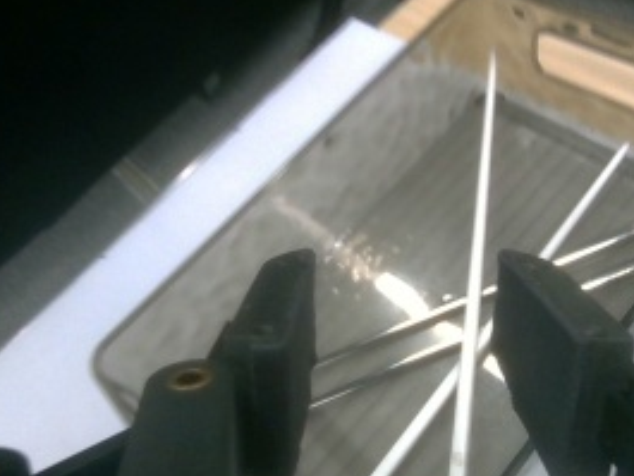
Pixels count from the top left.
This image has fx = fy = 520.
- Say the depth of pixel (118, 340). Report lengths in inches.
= 8.7
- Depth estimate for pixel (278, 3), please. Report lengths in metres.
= 1.358
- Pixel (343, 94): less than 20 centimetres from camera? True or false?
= False
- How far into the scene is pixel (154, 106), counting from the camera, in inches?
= 49.9
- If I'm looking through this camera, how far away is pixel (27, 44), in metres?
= 0.990
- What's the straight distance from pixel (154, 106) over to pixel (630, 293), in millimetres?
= 1210
